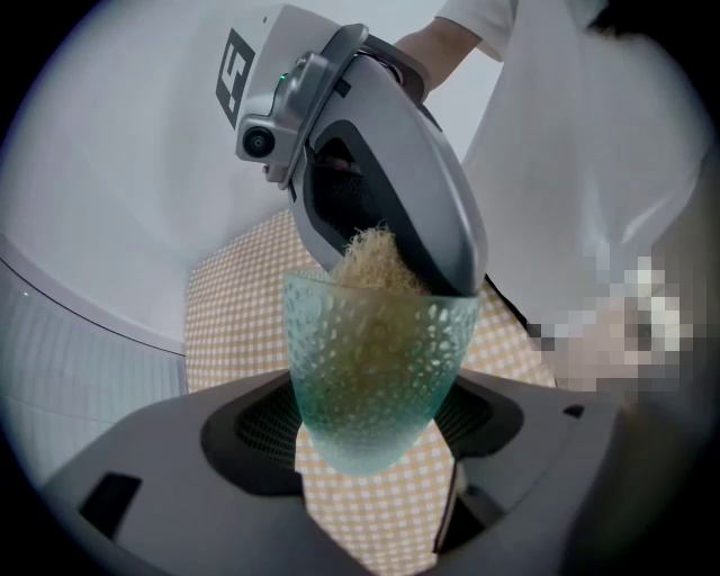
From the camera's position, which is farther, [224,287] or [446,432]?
[224,287]

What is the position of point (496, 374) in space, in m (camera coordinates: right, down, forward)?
(0.186, 0.120, 0.183)

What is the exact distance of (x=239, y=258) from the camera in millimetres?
362

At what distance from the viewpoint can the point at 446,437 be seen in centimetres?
6.0

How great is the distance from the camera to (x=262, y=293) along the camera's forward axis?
0.985 ft

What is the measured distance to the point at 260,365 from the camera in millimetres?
236

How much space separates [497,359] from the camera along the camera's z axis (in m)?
0.191

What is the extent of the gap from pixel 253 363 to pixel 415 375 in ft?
0.953

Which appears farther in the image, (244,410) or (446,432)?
(446,432)

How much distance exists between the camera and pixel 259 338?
25.8cm

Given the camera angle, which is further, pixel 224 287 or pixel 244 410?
pixel 224 287

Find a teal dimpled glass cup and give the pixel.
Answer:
(377, 371)

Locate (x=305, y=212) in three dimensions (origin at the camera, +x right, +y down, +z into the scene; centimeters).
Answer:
(-3.1, -4.2, 8.7)

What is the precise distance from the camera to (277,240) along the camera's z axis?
14.37 inches

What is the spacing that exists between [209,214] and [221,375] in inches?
15.79

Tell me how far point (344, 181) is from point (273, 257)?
1.033ft

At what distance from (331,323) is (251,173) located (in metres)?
0.497

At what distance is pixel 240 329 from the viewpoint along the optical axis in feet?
0.889
